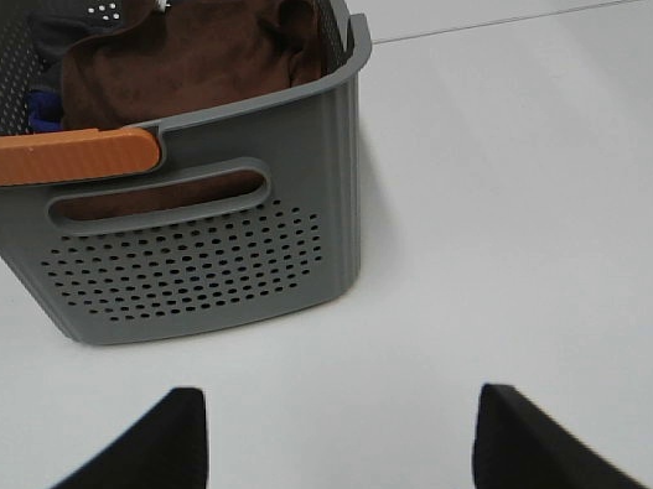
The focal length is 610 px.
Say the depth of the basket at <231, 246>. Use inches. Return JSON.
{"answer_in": 15}
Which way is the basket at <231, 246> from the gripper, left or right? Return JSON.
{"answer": "left"}
